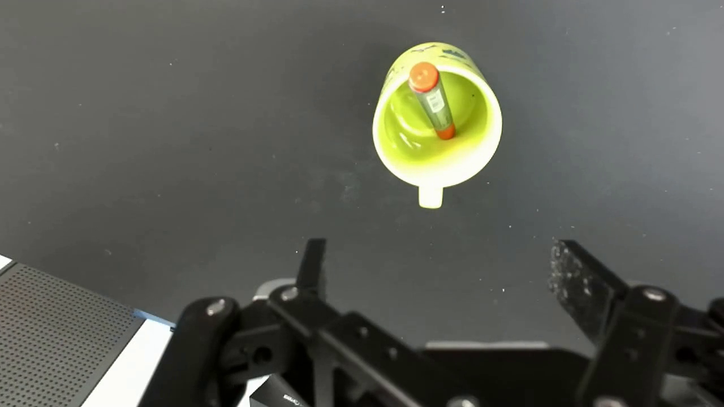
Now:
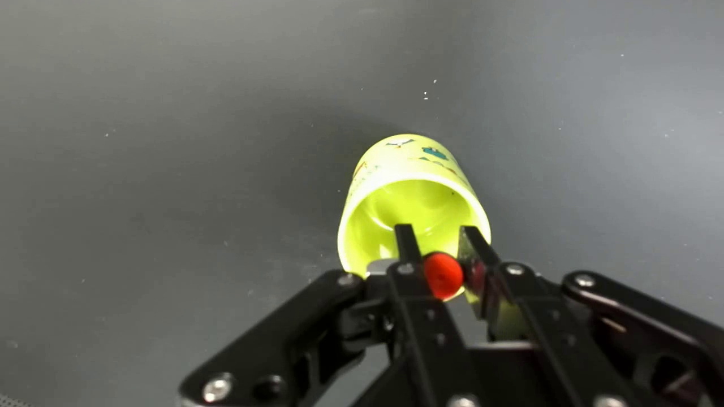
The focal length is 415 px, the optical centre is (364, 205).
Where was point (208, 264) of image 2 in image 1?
[260, 176]
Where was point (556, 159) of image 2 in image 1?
[570, 60]
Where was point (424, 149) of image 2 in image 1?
[444, 51]
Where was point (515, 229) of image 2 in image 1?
[532, 130]
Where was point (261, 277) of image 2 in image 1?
[306, 186]
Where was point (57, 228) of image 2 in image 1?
[133, 149]
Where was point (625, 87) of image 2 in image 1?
out of view
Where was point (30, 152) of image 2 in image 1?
[106, 82]
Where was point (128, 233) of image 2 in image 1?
[192, 151]
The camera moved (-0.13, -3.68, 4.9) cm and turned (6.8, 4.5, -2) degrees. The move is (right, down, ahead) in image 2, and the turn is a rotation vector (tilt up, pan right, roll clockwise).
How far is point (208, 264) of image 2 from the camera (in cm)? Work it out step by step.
Match in image 1: (260, 176)
Lens distortion: small
Corrected for the turn = (260, 176) rotated by (-6.8, -4.5, 2) degrees = (225, 221)
Parallax in y = 221 - 264 = -43 px
Pixels from centre = 221 - 205 = 16 px
Depth = (focal length · move down - pixels from centre · move ahead) / parallax = (415 · (-3.68) - 16 · 4.9) / (-43) = (-1527.2 - 78.4) / (-43) = -1605.6 / (-43) = 37.3 cm
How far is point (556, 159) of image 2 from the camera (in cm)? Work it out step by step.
Match in image 1: (570, 60)
Lens distortion: small
Corrected for the turn = (570, 60) rotated by (-6.8, -4.5, 2) degrees = (529, 123)
Parallax in y = 123 - 159 = -36 px
Pixels from centre = 123 - 205 = -82 px
Depth = (focal length · move down - pixels from centre · move ahead) / parallax = (415 · (-3.68) - (-82) · 4.9) / (-36) = (-1527.2 - (-401.8)) / (-36) = -1125.4 / (-36) = 31.3 cm
